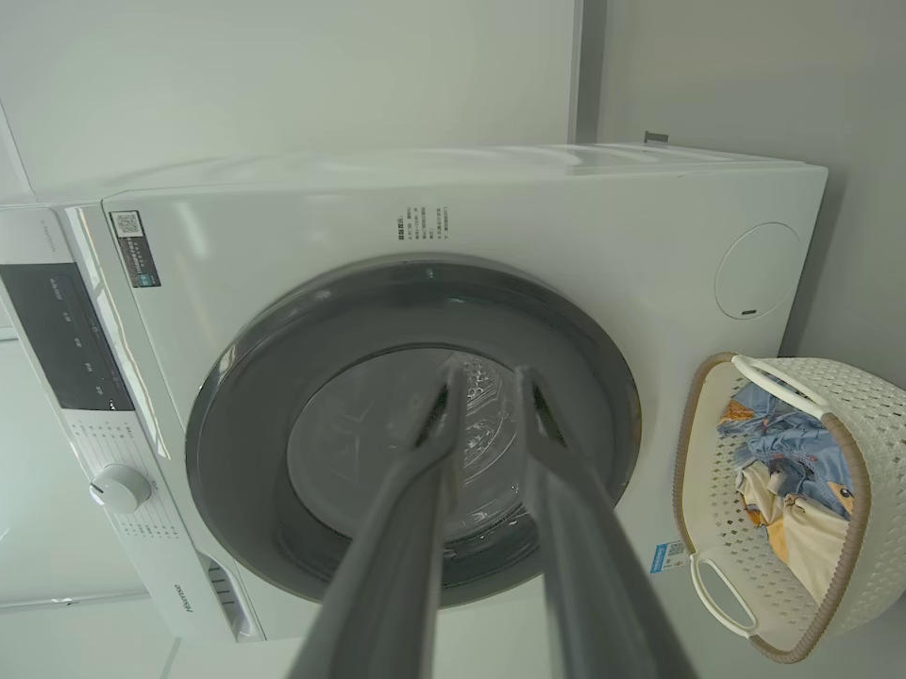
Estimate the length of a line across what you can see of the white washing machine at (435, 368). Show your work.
True span ≈ 76.2 cm
Opposite edges: (65, 428), (788, 312)
Span in the image = √((788 - 65)² + (428 - 312)²) = 732 px
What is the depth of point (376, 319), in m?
0.41
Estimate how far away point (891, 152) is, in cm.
42.5
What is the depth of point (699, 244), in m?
0.47
